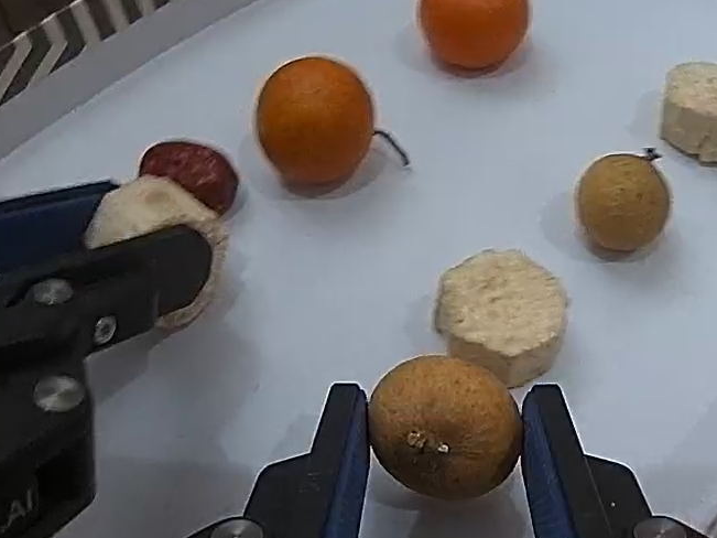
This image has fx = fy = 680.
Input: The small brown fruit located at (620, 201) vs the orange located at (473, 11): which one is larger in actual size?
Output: orange
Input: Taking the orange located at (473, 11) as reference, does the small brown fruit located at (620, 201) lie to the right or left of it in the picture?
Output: right
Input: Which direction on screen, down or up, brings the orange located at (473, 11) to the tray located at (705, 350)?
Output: down
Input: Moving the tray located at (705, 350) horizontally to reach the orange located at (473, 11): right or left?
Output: left
